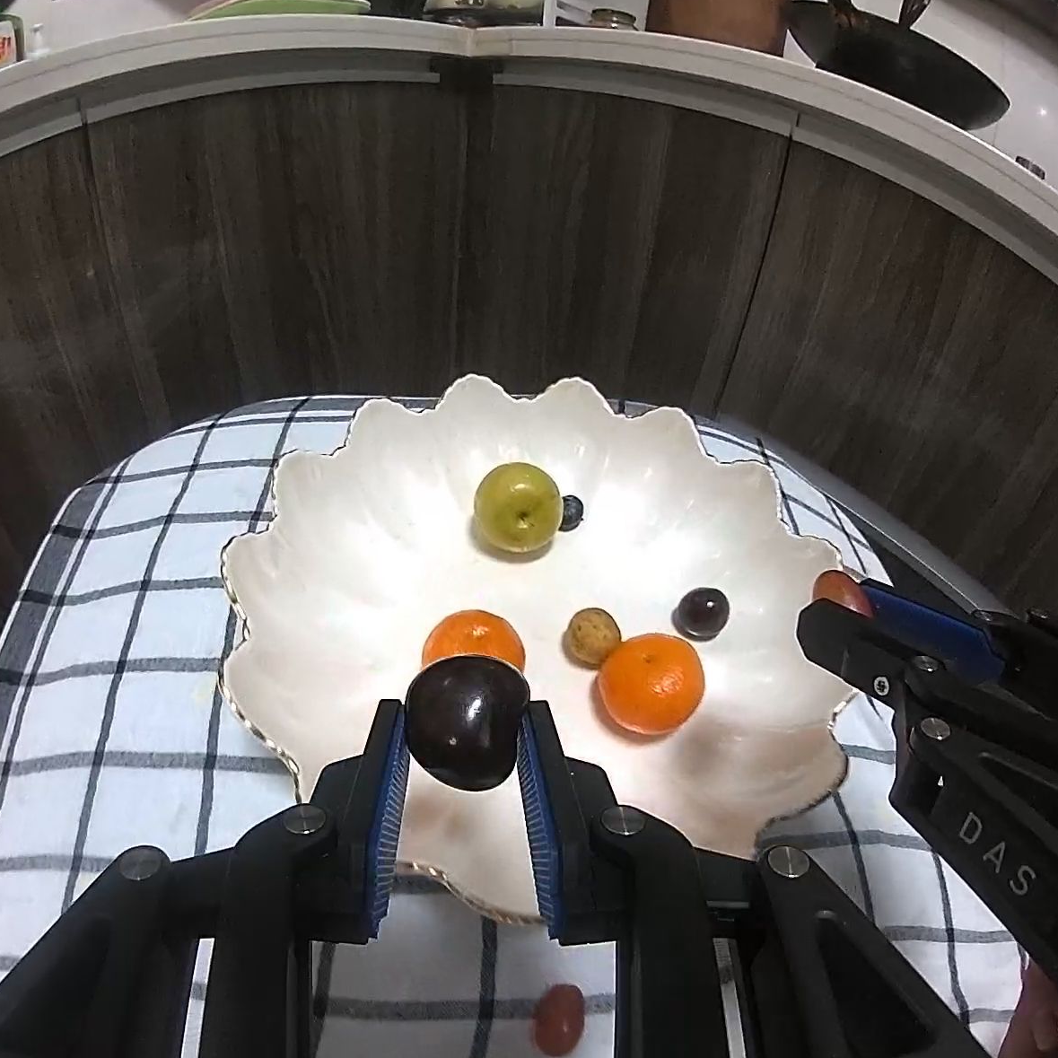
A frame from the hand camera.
Q1. Pushing the dark plum seen at (467, 723) in a straight line until it touches the dark grape seen at (703, 611): which way does the dark plum seen at (467, 723) travel in the camera's view, left or right?
A1. right

Q2. Turn the picture upside down. Is the dark plum seen at (467, 723) now to the right or left of the dark grape seen at (703, 611)?
A2. right

